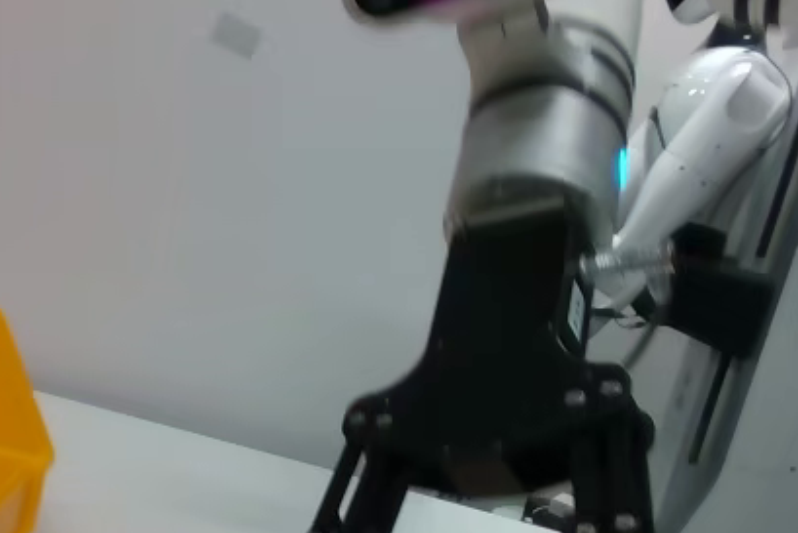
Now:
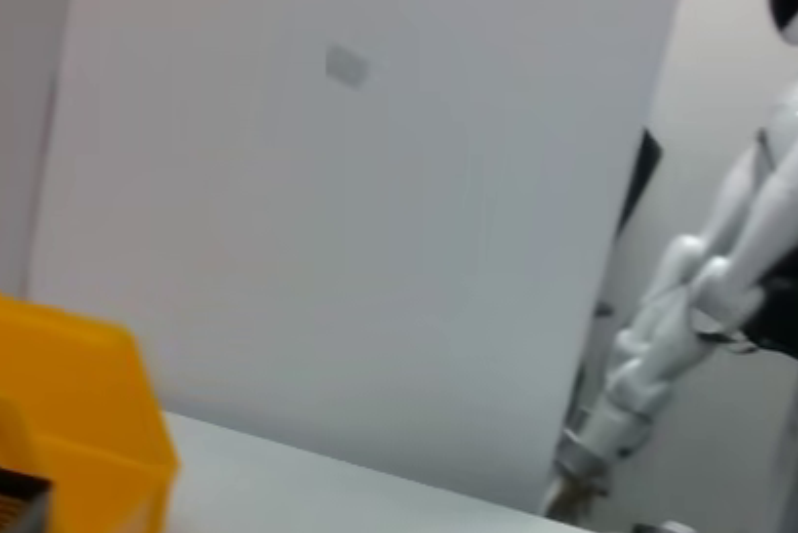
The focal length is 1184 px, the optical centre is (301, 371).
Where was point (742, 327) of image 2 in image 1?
[631, 302]
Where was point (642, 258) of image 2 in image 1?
hidden
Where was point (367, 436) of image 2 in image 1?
[258, 416]
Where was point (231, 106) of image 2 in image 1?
[113, 73]
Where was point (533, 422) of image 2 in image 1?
hidden
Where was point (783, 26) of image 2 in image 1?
[675, 5]
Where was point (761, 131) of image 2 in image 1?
[654, 110]
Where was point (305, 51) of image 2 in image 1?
[191, 18]
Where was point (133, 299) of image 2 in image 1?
[12, 275]
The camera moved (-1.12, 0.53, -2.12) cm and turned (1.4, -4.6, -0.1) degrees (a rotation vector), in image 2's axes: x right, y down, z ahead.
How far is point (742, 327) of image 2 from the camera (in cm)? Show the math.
Same point in image 1: (631, 302)
Lens distortion: small
Corrected for the turn = (631, 302) rotated by (-1.4, 4.6, 0.1) degrees = (736, 330)
Parallax in x = 736 − 742 = -6 px, too small to triangulate
Depth by eye ≈ 187.8 cm
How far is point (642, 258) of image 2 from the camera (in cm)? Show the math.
Same point in image 1: hidden, so can't triangulate
Depth by eye ≈ 262.2 cm
